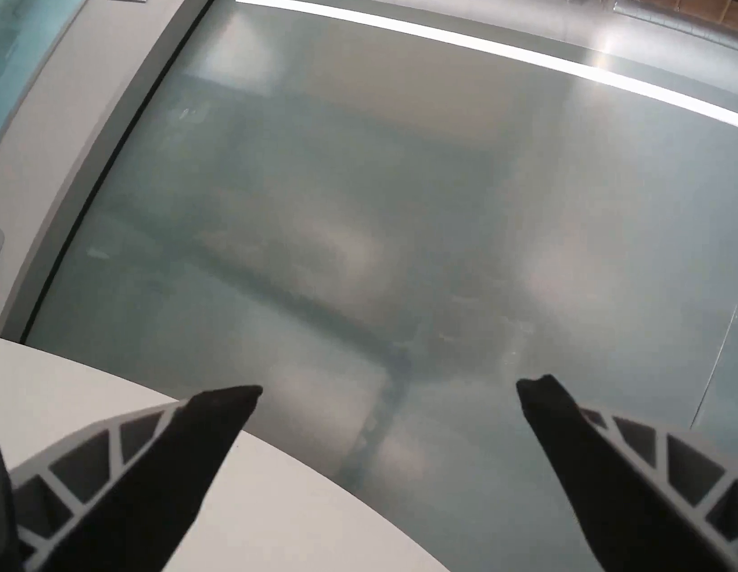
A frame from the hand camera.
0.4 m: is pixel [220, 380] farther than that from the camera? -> Yes
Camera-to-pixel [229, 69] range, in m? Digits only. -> 1.057
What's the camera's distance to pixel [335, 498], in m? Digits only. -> 0.609
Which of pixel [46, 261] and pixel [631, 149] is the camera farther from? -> pixel [46, 261]
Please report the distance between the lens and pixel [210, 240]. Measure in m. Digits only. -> 0.965
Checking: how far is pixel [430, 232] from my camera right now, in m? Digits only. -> 0.812
